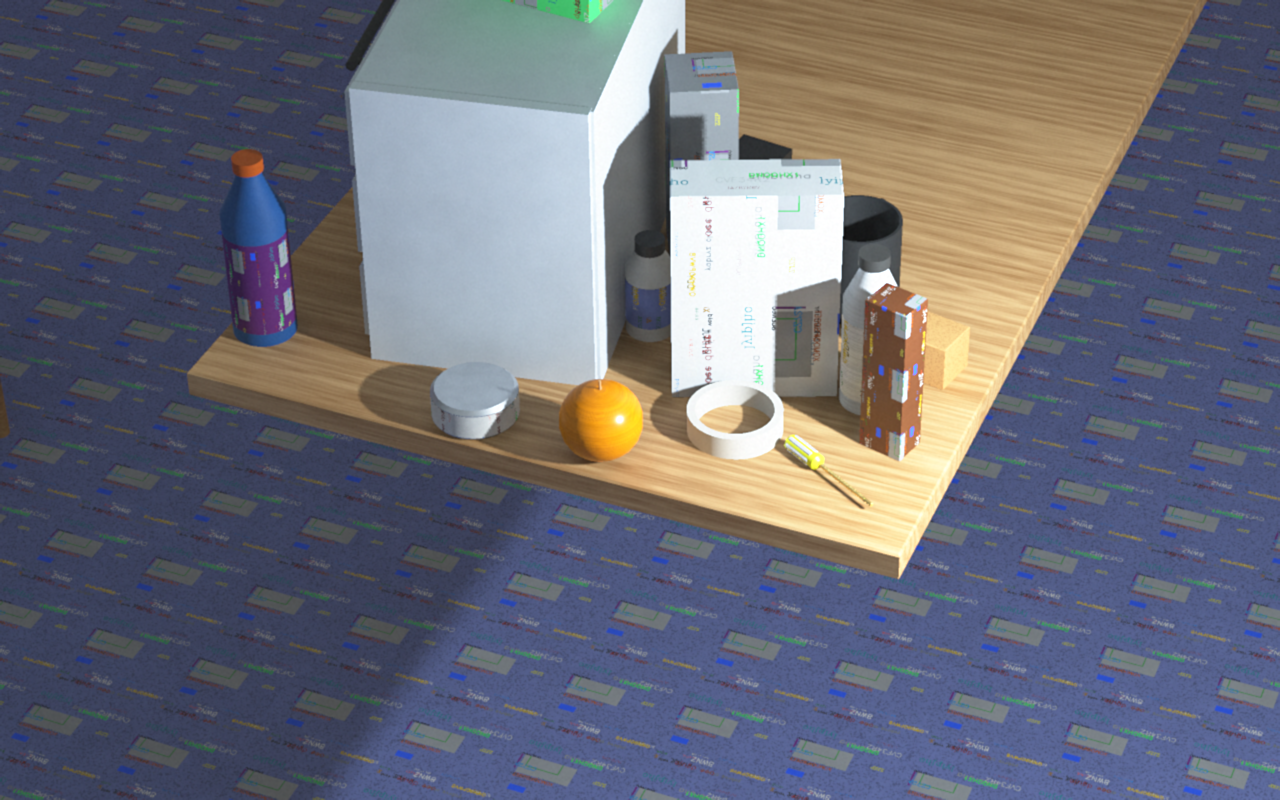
Q: The screwdriver at (816, 461) is how far from the camera, in meters?
A: It's about 2.81 meters away.
Q: Tell me the distance between the camera and the spot at (506, 139). Measure in meters.
A: Somewhere near 2.77 meters.
Q: Estimate the distance that separates the box at (893, 371) and the bottle at (257, 256). Measure in meters.
A: Around 0.63 meters, point to point.
Q: The spot at (499, 347) and the screwdriver at (816, 461): distance, in meters?
A: Estimated: 0.34 meters.
Q: Which of the bottle at (257, 256) or the spot at (107, 233) is the shorter distance from the camera?
A: The closer one is the bottle at (257, 256).
Q: The spot at (717, 119): more than 4.2 meters from the lens or not?
A: No
Q: Estimate the distance that separates the spot at (506, 139) and the spot at (107, 233). Measure in meters.
A: That's roughly 2.14 meters.
